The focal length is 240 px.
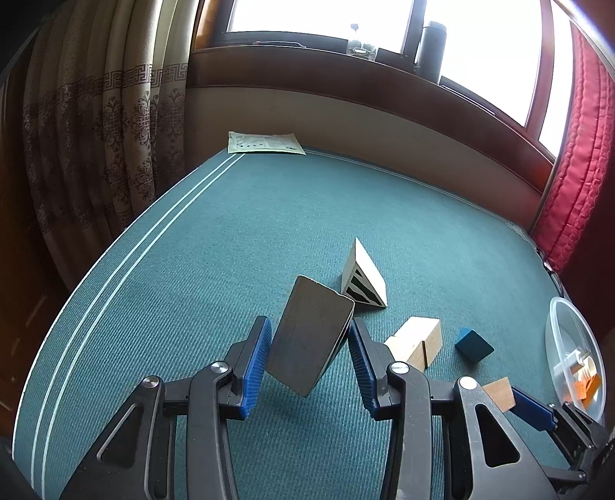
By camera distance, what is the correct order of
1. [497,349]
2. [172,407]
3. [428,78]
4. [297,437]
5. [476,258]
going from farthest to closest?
[428,78] → [476,258] → [497,349] → [297,437] → [172,407]

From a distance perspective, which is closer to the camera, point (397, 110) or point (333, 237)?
point (333, 237)

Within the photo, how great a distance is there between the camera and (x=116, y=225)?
0.536 metres

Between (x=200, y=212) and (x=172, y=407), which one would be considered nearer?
(x=172, y=407)

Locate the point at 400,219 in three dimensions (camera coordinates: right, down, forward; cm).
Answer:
(12.7, -5.6, 30.4)

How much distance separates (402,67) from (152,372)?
683 mm

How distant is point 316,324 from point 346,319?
1.4 cm

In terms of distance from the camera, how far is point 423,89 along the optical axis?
0.379 m

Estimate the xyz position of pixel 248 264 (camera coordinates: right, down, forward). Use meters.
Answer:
(-0.050, 0.002, 0.196)

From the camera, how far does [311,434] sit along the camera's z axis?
4.28 inches

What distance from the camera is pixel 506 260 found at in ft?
0.987

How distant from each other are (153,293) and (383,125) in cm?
53.0

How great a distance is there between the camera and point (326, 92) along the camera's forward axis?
425 mm

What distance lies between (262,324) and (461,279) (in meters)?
0.240

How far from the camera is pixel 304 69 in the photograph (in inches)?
15.60

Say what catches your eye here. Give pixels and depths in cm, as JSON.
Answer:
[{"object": "tilted striped wedge", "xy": [310, 339], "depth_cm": 10.5}]

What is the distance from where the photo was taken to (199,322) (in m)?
0.147

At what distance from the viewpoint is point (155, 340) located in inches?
5.06
